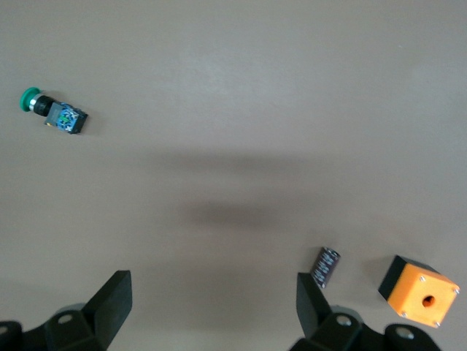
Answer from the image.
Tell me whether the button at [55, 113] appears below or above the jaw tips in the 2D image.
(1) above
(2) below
(1)
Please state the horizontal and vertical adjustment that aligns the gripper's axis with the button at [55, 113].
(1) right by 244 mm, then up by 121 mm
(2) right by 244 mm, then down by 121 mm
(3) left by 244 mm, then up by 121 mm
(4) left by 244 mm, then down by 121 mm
(3)
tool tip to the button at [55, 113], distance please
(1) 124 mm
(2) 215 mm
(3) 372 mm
(3)
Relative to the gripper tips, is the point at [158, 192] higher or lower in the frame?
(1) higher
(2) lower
(1)
